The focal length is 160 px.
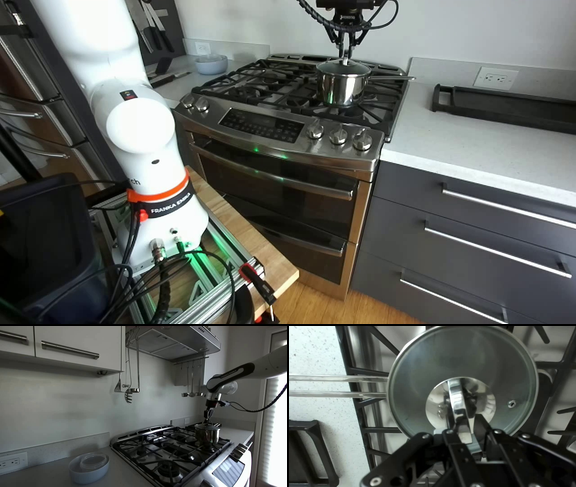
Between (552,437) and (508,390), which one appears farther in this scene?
(552,437)

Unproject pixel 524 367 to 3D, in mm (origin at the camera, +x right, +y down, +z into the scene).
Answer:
(93, -41, 169)

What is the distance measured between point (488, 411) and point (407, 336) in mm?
221

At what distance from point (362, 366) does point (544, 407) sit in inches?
16.03

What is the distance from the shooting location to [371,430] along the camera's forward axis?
0.36 meters

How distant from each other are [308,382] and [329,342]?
0.10 m

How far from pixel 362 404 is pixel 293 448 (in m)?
0.24

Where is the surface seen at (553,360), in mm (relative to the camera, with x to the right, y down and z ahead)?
(230, -89, 316)

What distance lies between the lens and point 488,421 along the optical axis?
200 millimetres

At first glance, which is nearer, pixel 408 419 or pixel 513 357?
pixel 513 357

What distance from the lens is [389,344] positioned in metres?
0.26

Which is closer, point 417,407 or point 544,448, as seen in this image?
point 544,448

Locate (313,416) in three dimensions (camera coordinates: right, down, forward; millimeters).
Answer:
(-282, 22, 385)

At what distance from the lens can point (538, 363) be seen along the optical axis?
287 mm

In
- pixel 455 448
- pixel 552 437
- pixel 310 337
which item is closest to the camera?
pixel 455 448

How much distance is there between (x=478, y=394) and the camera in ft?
0.60

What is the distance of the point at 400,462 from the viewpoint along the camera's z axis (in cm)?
9.2

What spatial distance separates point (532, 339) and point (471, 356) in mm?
212

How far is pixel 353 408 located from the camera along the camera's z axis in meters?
0.38

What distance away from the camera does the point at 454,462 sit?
0.09m

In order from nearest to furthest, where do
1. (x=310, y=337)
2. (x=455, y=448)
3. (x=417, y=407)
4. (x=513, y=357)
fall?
(x=455, y=448)
(x=513, y=357)
(x=417, y=407)
(x=310, y=337)

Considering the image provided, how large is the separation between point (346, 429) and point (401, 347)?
24.4 cm

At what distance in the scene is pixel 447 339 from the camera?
156 millimetres
